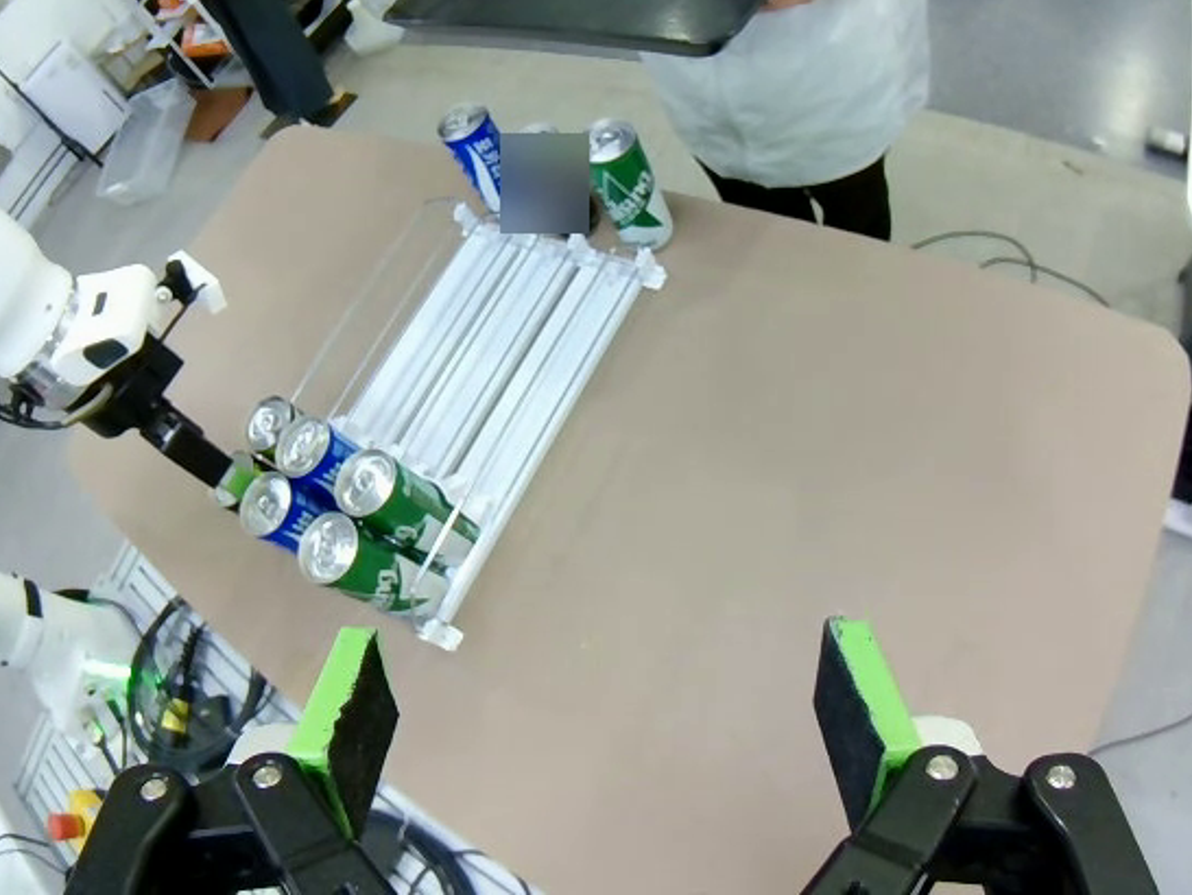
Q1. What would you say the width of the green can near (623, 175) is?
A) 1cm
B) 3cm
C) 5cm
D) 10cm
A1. C

